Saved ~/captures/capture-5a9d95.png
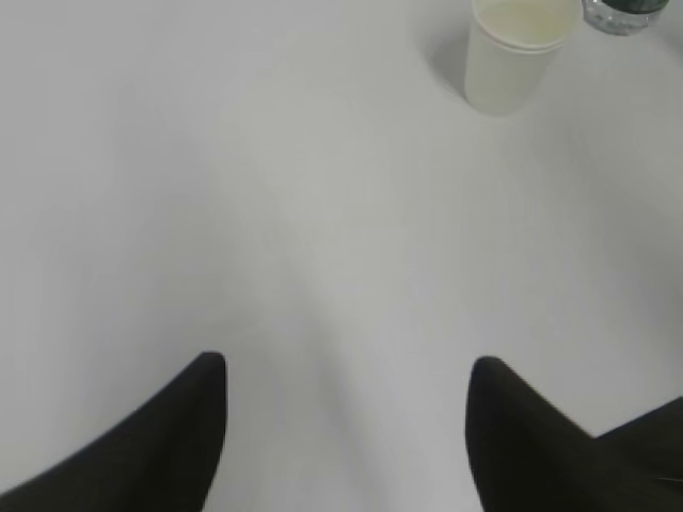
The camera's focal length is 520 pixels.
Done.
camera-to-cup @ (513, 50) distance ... 13.4 inches.
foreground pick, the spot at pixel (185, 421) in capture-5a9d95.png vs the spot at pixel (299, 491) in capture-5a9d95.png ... The spot at pixel (185, 421) in capture-5a9d95.png.
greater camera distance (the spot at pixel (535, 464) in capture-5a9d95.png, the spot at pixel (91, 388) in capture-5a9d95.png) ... The spot at pixel (91, 388) in capture-5a9d95.png.
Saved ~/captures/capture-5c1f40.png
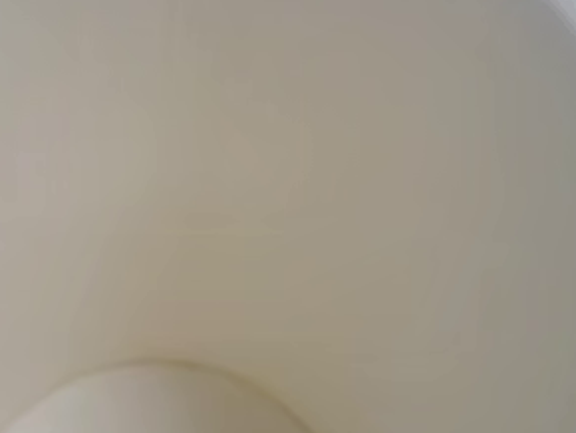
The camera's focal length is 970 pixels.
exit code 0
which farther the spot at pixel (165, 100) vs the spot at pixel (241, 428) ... The spot at pixel (241, 428).
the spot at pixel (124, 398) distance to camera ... 6.2 inches.
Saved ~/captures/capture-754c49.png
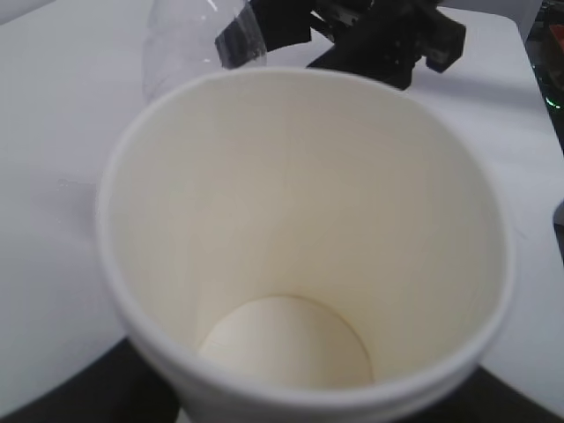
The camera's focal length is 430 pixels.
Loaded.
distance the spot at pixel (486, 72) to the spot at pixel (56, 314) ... 17.7 inches.
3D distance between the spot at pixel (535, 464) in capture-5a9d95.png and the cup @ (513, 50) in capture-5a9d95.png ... 12.3 inches.
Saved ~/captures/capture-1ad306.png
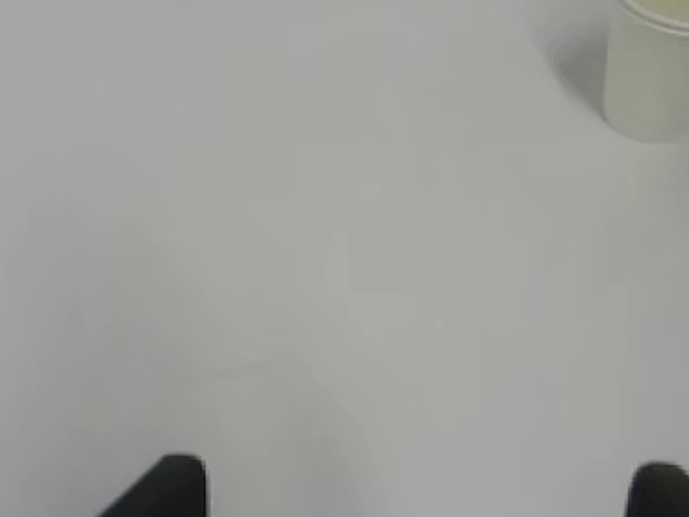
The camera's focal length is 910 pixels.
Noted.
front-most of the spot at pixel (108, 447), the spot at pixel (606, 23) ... The spot at pixel (108, 447).
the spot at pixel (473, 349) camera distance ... 15.7 inches.
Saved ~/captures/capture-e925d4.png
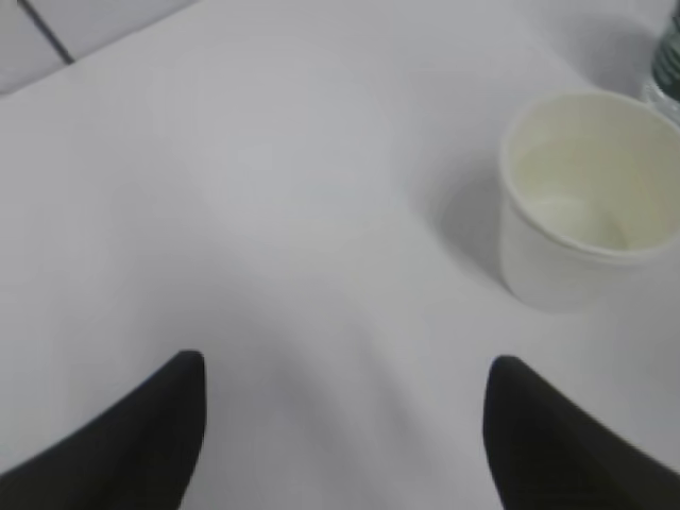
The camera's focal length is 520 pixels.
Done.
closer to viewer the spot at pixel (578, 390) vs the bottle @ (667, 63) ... The spot at pixel (578, 390).
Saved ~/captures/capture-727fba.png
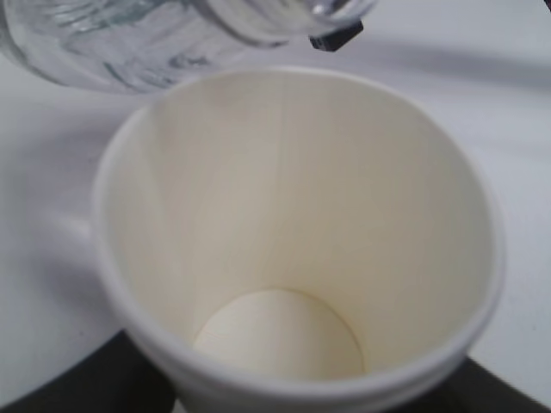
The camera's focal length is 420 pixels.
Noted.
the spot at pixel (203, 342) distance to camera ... 6.0 inches.
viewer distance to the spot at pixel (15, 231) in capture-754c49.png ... 10.3 inches.
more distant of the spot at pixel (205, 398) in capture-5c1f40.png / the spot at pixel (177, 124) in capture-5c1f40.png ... The spot at pixel (205, 398) in capture-5c1f40.png.
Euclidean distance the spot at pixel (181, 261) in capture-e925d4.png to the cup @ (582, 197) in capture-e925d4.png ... 8.9 inches.
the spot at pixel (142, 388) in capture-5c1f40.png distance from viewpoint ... 6.3 inches.
